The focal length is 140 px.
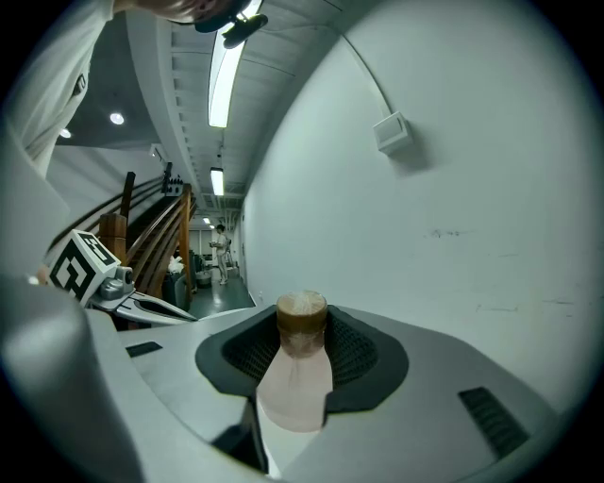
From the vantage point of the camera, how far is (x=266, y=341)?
77 millimetres

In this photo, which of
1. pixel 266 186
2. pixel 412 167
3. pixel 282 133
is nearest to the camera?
pixel 412 167

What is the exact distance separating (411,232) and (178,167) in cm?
335.0

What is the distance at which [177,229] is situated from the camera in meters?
2.46

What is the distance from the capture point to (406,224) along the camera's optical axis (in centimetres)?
31.6

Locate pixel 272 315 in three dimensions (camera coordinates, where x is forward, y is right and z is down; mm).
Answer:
(86, -20, 52)

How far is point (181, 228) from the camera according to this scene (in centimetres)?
256.3

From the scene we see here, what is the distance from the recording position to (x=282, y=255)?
1.10 meters

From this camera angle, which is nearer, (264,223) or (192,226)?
(264,223)

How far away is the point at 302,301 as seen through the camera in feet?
0.30

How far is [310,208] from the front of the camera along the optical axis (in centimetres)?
72.1

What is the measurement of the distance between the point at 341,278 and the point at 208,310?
2.97m

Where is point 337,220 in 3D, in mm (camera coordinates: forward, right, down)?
(549, 137, -65)

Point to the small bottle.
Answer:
[294, 373]

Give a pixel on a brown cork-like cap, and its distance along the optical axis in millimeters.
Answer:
(303,314), 80 millimeters

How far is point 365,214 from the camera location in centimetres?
43.1

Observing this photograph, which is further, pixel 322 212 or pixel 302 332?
pixel 322 212

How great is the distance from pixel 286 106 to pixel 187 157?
2.12m

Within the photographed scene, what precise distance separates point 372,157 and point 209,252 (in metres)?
4.68
